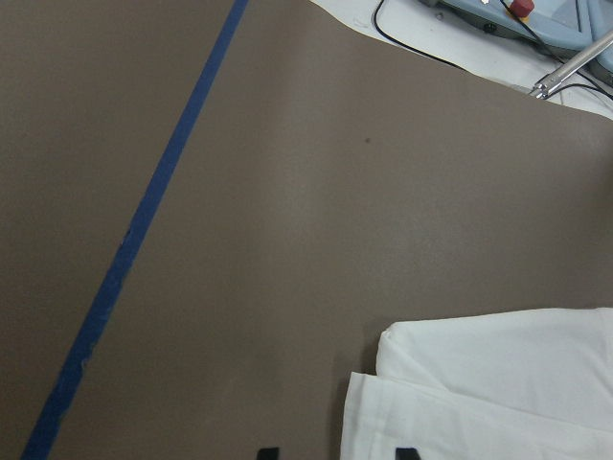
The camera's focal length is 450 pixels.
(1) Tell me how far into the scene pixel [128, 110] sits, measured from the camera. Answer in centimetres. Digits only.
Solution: 28.0
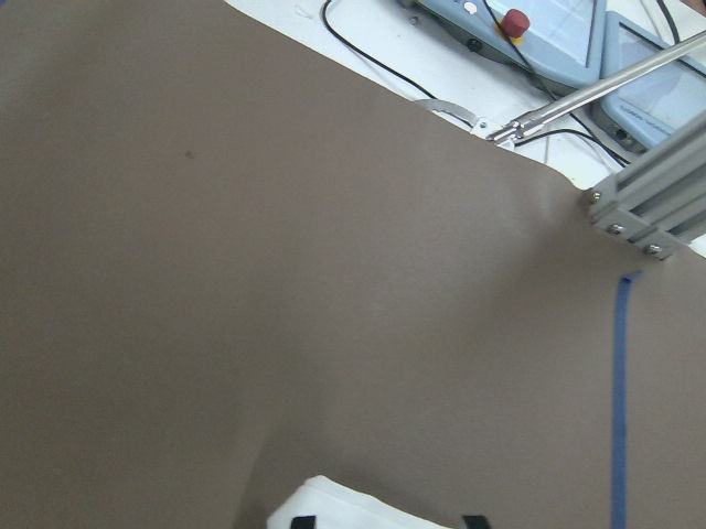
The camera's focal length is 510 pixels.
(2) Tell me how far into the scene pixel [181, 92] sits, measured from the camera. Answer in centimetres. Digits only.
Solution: 27.6
